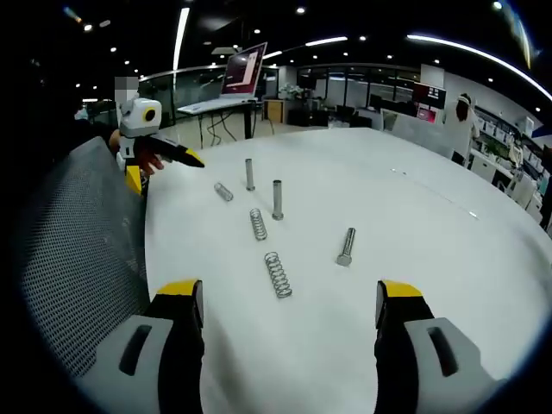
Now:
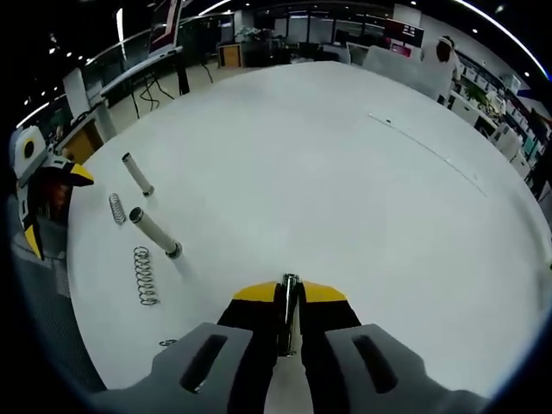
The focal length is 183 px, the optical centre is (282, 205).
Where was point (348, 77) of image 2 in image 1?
[380, 143]
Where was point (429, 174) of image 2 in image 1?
[429, 205]
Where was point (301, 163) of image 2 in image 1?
[350, 191]
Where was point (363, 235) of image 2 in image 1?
[385, 224]
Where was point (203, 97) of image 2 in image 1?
[273, 143]
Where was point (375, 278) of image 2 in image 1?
[393, 242]
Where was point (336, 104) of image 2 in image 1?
[370, 163]
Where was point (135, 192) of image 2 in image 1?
[237, 188]
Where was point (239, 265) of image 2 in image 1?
[321, 227]
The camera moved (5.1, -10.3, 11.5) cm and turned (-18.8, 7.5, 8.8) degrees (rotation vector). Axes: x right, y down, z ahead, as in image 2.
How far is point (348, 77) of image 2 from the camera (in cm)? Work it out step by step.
In image 1: (380, 143)
Lens distortion: too large to triangulate
Depth ≈ 51.4 cm
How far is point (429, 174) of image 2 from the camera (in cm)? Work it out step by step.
In image 1: (429, 205)
Lens distortion: too large to triangulate
Depth ≈ 20.0 cm
